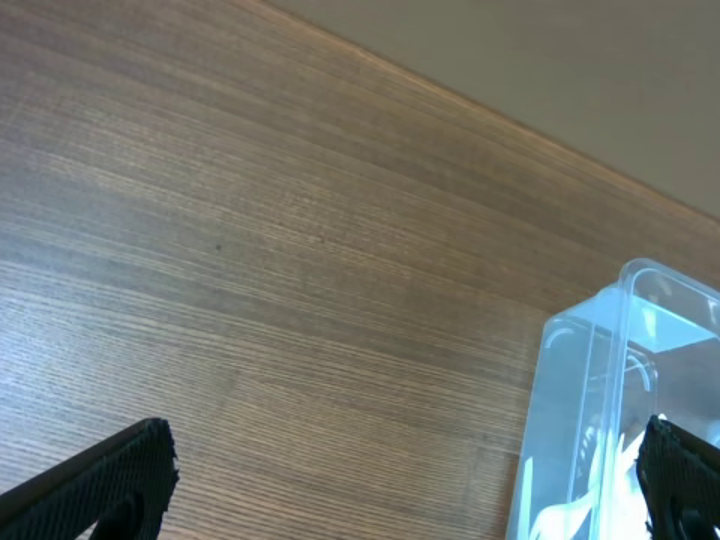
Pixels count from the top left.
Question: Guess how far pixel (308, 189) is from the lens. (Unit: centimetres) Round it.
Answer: 35

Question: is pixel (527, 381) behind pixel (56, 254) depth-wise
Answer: yes

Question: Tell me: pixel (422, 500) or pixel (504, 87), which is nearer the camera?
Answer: pixel (422, 500)

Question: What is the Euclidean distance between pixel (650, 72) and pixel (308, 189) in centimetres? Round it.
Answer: 27

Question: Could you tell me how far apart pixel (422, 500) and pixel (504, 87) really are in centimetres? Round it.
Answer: 33

